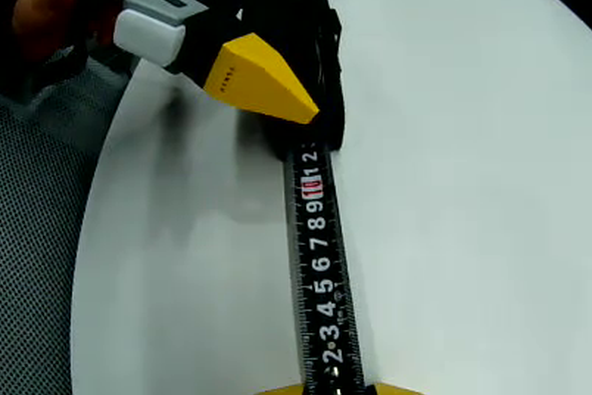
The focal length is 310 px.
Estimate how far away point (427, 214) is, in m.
0.16
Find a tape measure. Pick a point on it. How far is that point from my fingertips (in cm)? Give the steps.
Where the fingertips would meet: at (347, 373), depth ≈ 12.5 cm
Tape measure: at (333, 379), depth ≈ 10.5 cm
Ahead = object depth - fingertip depth = 10.5 - 12.5 = -2.0 cm
Right of the fingertips ≈ -0.6 cm
Down from the fingertips ≈ -0.7 cm
Total distance = sqrt(ahead^2 + right^2 + down^2) = sqrt((-2.0)^2 + (-0.6)^2 + (-0.7)^2) = 2.2 cm
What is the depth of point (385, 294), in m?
0.14
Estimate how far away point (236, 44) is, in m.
0.10
